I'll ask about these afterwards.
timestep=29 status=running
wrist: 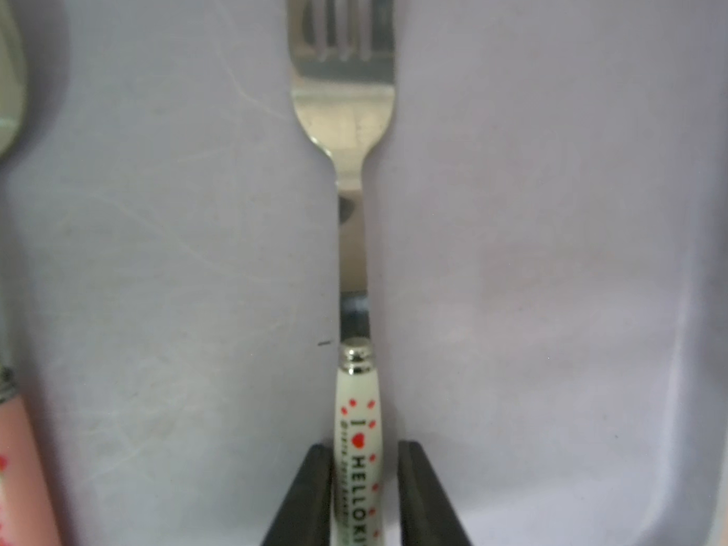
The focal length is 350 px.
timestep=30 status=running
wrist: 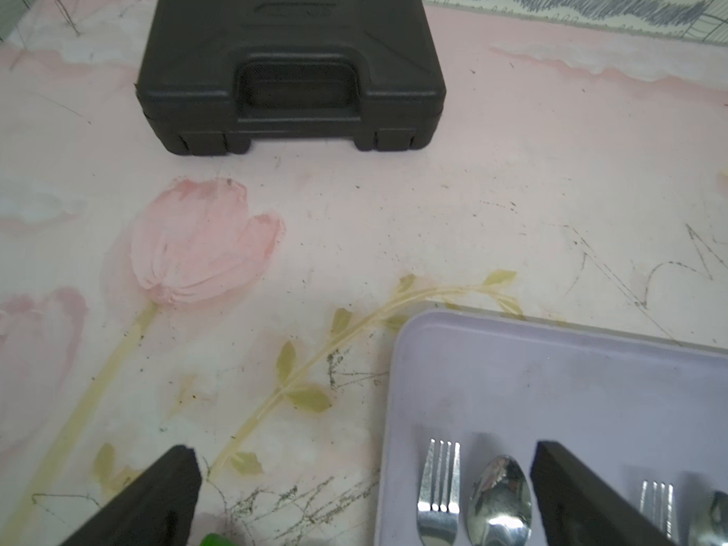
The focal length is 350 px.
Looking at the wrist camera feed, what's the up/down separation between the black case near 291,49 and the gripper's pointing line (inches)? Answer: Up 4.1 in
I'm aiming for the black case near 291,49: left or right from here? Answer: Left
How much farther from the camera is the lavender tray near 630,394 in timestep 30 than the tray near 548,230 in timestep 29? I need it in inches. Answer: 6.0 in
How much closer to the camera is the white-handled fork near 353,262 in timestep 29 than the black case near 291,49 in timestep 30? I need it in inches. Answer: 7.7 in
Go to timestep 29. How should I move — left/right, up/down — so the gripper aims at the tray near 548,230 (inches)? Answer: Right 1.8 in / up 2.1 in
